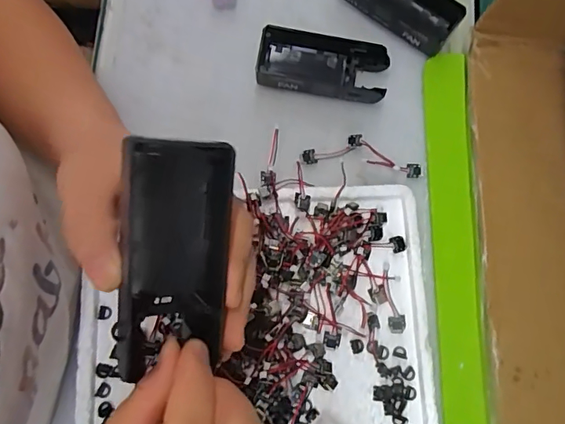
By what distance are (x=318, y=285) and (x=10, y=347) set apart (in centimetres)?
20.3

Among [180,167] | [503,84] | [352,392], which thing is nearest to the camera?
[180,167]

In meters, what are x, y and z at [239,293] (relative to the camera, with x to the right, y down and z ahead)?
(-0.020, 0.038, 0.218)

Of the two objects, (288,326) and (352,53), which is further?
(352,53)

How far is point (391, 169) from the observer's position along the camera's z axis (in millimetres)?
394

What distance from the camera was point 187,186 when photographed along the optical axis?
22.2 cm

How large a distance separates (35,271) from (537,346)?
353 mm

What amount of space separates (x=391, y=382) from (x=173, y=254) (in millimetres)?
206

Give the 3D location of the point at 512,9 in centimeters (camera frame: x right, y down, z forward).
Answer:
(18.1, -15.9, 36.9)

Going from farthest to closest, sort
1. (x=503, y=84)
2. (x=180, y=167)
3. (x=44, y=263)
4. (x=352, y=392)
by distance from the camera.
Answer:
(x=503, y=84) > (x=352, y=392) > (x=44, y=263) > (x=180, y=167)

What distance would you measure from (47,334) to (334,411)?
0.202 meters

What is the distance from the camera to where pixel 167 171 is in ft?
0.717

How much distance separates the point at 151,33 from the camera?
0.411 metres

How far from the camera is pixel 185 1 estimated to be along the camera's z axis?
0.417 meters

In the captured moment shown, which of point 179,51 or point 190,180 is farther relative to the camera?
point 179,51

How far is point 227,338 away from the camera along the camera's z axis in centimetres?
21.8

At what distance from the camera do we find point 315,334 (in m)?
0.350

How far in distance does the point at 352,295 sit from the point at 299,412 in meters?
0.092

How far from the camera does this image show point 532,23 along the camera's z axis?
0.385 metres

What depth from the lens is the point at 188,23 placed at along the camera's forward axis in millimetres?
415

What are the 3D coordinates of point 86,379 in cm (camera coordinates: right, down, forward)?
(-13.9, 11.9, 33.3)

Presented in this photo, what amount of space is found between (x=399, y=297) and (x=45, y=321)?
244 millimetres

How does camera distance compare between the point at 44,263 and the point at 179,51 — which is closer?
the point at 44,263
